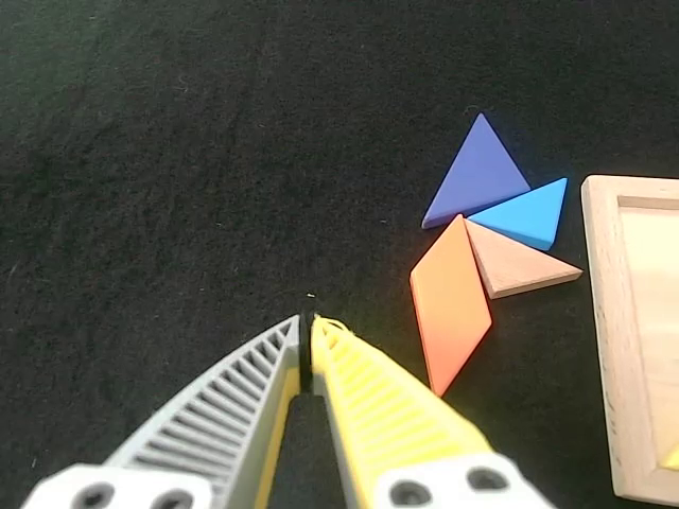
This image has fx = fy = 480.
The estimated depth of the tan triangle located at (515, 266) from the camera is 18 centimeters.
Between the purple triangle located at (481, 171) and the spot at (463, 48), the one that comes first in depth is the purple triangle located at (481, 171).
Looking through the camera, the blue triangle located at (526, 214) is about 19 centimeters away.
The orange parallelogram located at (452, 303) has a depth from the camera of 17 centimeters.
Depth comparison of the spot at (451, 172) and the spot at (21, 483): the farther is the spot at (451, 172).
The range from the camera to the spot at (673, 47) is 24 centimeters.
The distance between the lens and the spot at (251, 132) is 23 centimeters.
